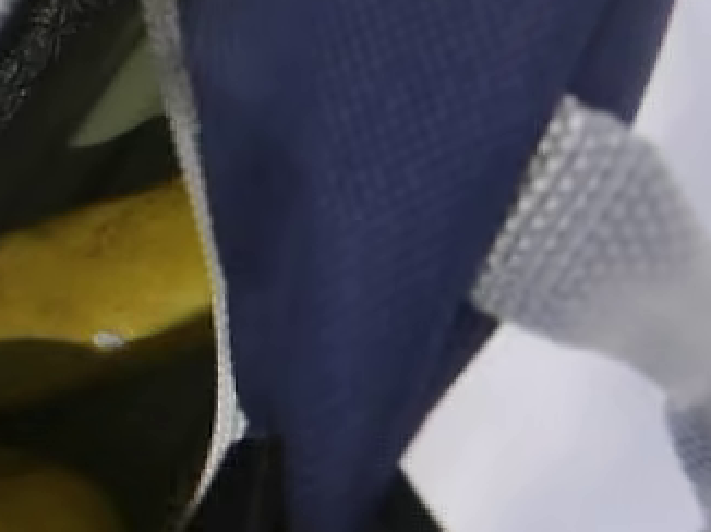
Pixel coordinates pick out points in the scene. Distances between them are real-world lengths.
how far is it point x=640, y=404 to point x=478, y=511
approx. 2.1 in
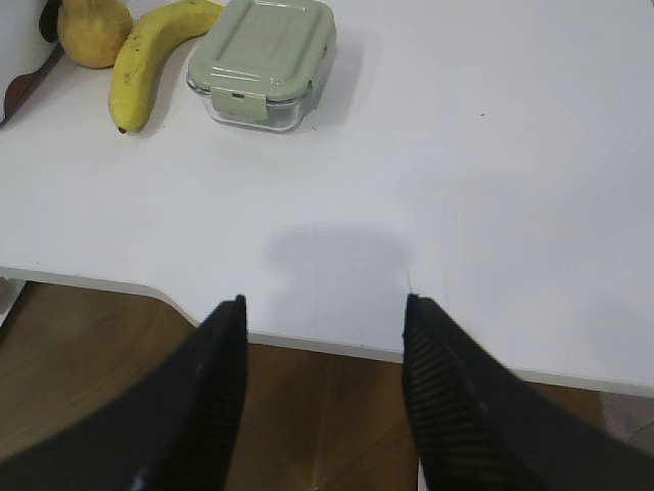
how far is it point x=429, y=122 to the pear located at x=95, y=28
approx. 12.3 in
